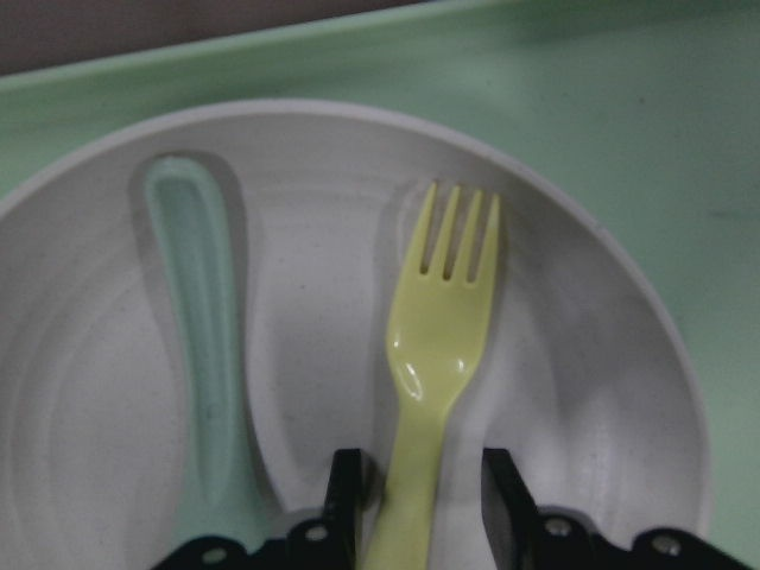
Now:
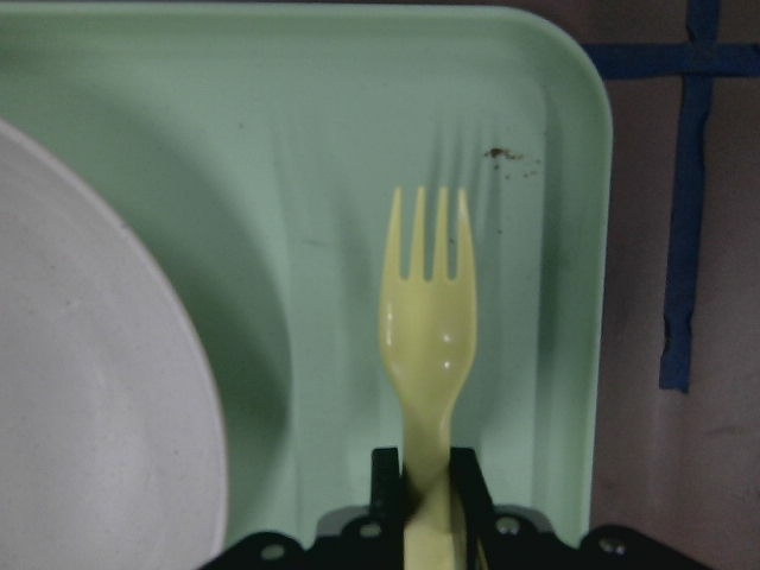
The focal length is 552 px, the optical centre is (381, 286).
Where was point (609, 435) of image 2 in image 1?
out of view
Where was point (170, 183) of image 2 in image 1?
[569, 176]
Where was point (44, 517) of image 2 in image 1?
[460, 549]
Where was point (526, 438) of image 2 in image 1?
out of view
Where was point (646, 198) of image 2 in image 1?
out of view
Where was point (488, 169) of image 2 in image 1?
out of view
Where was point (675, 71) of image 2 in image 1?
out of view
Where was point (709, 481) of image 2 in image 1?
out of view
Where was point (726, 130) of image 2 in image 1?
out of view
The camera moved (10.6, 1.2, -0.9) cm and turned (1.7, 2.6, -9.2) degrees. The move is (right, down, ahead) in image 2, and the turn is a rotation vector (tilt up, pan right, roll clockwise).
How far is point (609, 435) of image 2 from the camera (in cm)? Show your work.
In image 1: out of view, so can't triangulate
Estimated depth ≈ 18.1 cm
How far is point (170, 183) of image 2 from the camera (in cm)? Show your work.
In image 1: (569, 176)
Lens distortion: small
With the camera's turn undone = (569, 176) rotated by (-1.7, -2.6, 9.2) degrees = (554, 223)
Parallax in x = 554 - 170 = 384 px
Pixels from centre = 554 - 381 = 173 px
Depth = (focal length · move right - pixels from centre · move ahead) / parallax = (552 · 10.6 - 173 · (-0.9)) / 384 = (5851.2 - (-155.7)) / 384 = 6006.9 / 384 = 15.6 cm
